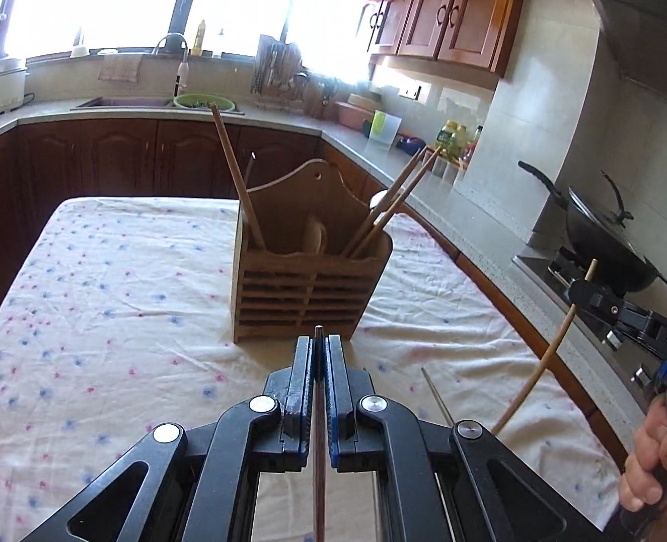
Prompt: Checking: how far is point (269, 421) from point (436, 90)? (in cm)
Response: Approx. 171.8 centimetres.

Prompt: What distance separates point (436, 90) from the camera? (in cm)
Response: Approx. 136.6 centimetres.

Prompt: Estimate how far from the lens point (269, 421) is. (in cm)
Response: Approx. 7.2 centimetres.

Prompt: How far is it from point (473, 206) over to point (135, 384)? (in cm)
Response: Approx. 100.2 centimetres.

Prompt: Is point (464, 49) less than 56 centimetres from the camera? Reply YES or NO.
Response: NO.

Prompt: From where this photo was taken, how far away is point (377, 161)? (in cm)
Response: Approx. 103.7 centimetres.

